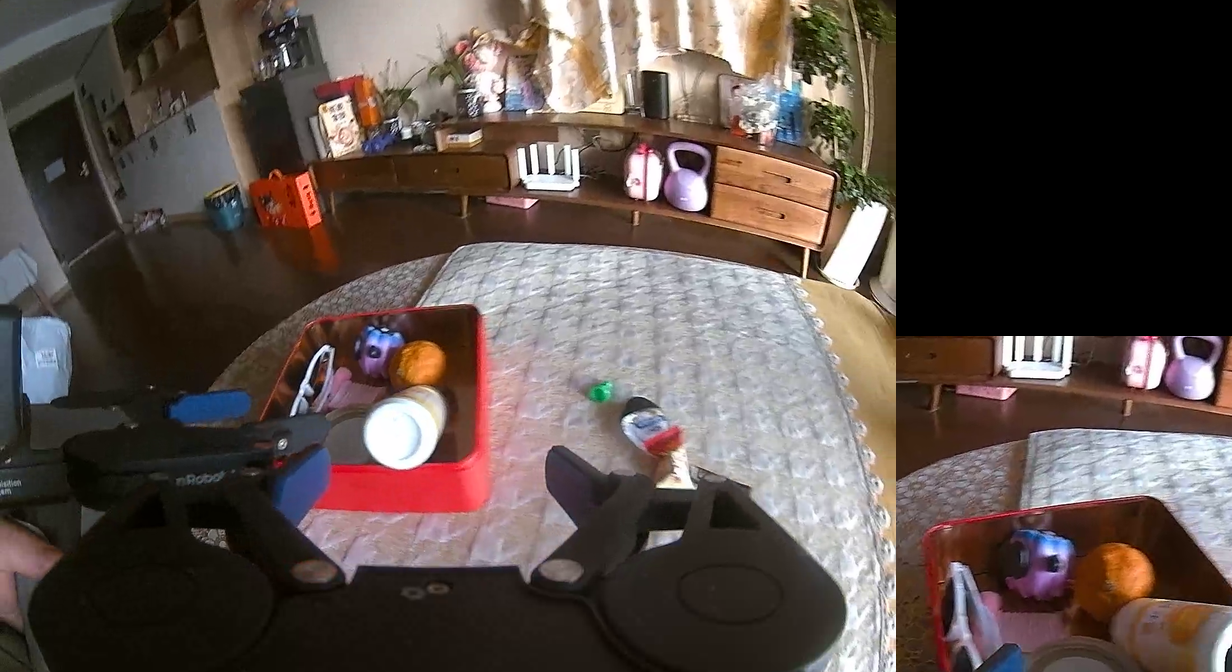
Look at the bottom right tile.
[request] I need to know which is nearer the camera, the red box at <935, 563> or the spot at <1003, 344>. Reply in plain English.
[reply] Comparing the red box at <935, 563> with the spot at <1003, 344>, the nearer to the camera is the red box at <935, 563>.
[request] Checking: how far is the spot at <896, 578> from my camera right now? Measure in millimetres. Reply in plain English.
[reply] From where the picture was taken, the spot at <896, 578> is about 357 millimetres away.
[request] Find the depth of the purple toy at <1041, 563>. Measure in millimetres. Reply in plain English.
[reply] The purple toy at <1041, 563> appears at a camera distance of 300 millimetres.
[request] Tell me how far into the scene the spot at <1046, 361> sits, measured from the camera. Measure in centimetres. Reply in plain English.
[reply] Relative to the camera, the spot at <1046, 361> sits at a depth of 180.1 centimetres.
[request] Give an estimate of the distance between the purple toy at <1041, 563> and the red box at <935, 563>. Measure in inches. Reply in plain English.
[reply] The purple toy at <1041, 563> and the red box at <935, 563> are 2.9 inches apart.
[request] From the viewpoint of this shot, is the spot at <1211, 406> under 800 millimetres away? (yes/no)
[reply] no
